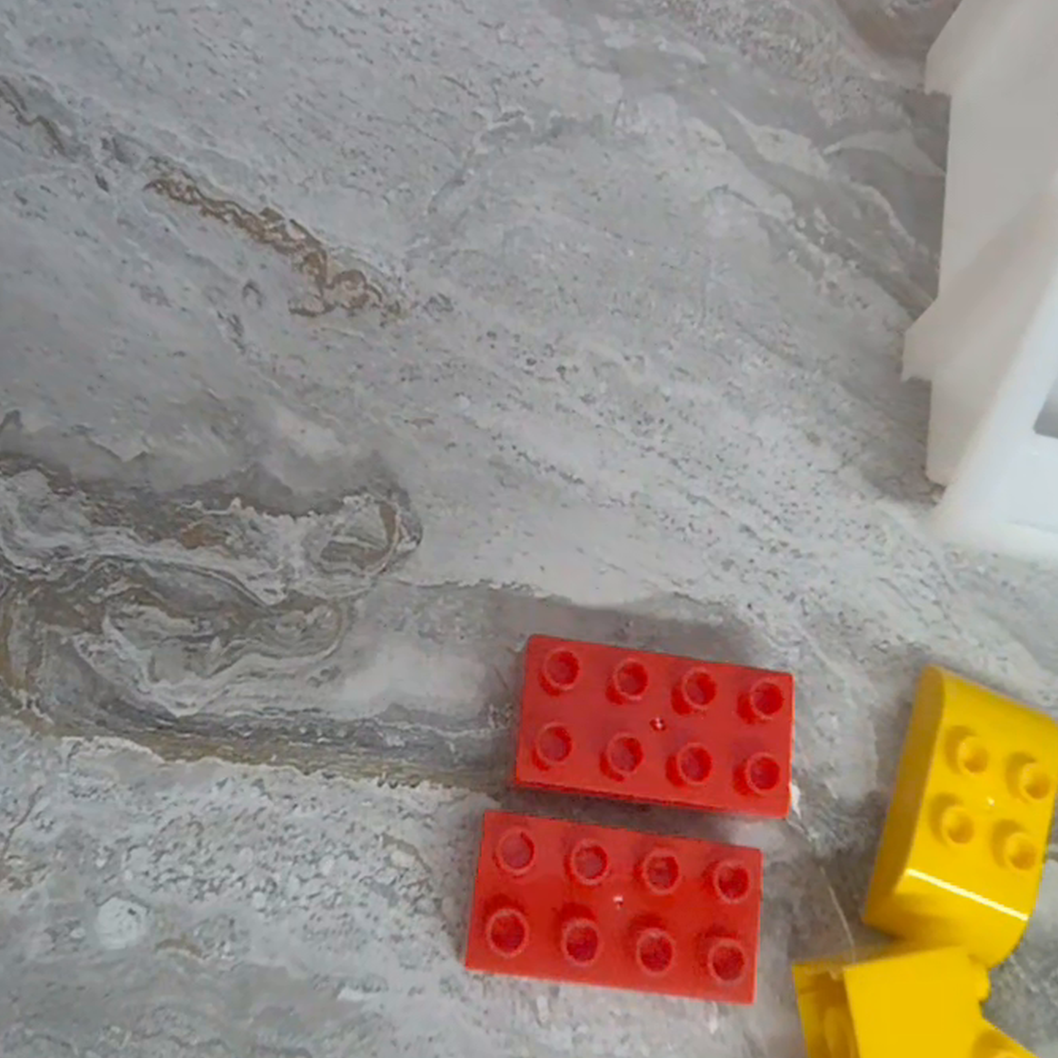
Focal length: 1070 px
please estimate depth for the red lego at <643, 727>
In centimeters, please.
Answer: 24.5 centimeters.
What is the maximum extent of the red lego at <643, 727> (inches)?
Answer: 2.5 inches.
